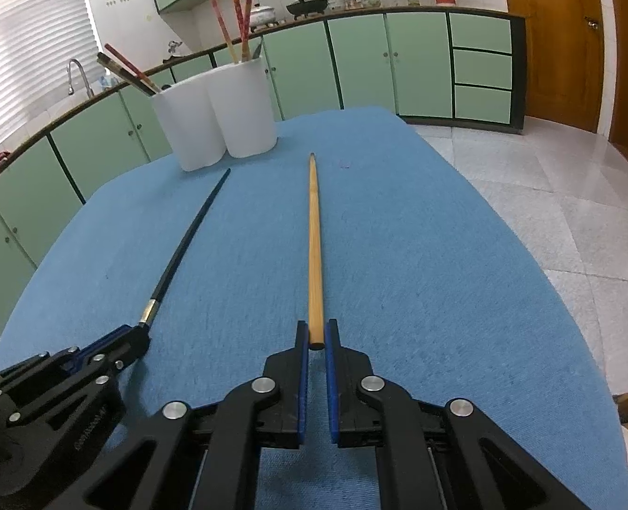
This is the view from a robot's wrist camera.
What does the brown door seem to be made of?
The brown door seems to be made of wood.
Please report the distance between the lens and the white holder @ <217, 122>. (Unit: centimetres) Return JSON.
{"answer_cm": 32.6}
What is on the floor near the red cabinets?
The cabinets are light green, not red.
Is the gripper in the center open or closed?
The gripper is slightly open, with a narrow gap between its jaws.
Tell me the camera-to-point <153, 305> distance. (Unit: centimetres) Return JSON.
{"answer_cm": 18.1}
